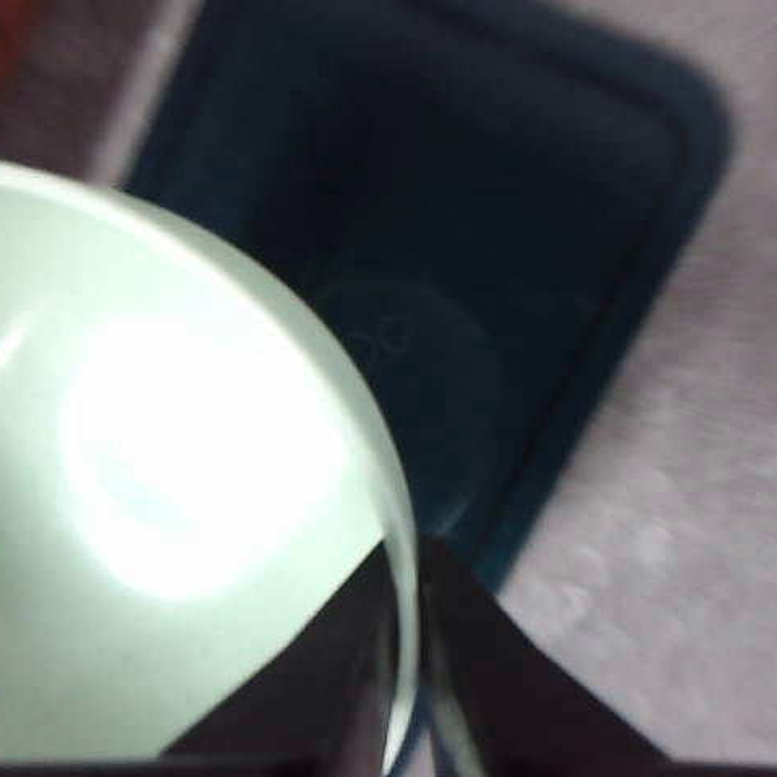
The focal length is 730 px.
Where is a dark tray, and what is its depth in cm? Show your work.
Pixel: (475, 178)
Edges: (166, 98), (624, 347)
Size in pixels = sqrt((624 - 166)^2 + (347 - 98)^2) = 521 px
Actual size ≈ 15.1 cm
Distance from the camera = focal length * actual size / size in pixels = 730 * 15.1 / 521 = 21.2 cm
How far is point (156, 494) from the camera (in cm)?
16.1
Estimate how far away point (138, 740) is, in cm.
14.9
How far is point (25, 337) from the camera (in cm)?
14.8
